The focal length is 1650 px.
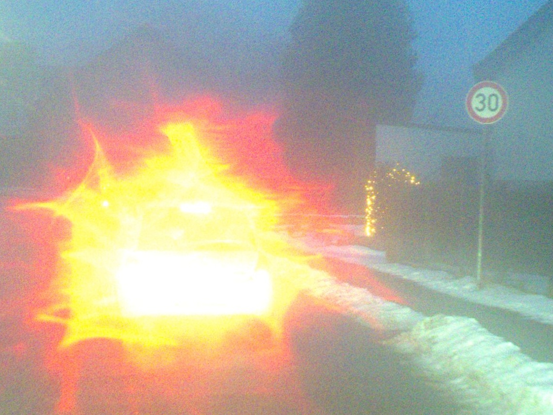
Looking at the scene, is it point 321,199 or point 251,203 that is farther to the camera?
point 321,199

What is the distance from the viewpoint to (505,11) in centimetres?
2262

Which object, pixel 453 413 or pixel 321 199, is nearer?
pixel 453 413

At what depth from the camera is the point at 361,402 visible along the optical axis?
12.1 m

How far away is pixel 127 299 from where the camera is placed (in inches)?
655

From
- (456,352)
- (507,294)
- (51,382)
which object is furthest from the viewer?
(507,294)

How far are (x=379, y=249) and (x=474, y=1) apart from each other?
14890 mm

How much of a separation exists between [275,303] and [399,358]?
5.68 feet

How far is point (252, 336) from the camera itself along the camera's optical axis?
1610 cm

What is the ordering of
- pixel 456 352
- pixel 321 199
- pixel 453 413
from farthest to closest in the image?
pixel 321 199 → pixel 456 352 → pixel 453 413

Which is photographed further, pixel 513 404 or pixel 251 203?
pixel 251 203

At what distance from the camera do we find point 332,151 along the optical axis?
181 ft

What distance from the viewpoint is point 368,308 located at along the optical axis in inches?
794

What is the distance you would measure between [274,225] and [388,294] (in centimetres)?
508

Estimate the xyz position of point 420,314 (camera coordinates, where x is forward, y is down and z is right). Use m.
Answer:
(18.61, 1.19, 1.63)

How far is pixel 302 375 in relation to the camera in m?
13.7

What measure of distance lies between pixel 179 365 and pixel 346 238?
22837 mm

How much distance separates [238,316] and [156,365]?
0.93 meters

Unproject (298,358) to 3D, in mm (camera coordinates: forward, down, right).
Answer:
(15179, 1376, 199)

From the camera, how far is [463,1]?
22584mm

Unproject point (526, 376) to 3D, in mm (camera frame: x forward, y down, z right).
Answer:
(11996, 1217, 1818)

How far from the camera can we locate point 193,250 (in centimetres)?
1599

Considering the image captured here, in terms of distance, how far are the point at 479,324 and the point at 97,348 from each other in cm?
372
